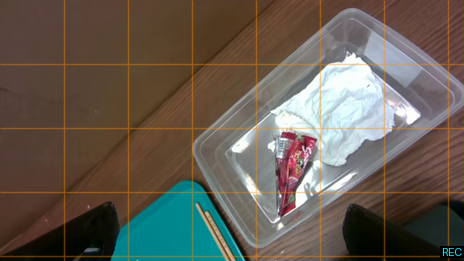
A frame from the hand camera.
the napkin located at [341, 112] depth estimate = 37.0 centimeters.
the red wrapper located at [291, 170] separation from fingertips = 28.3 centimeters.
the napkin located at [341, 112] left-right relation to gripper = Right.
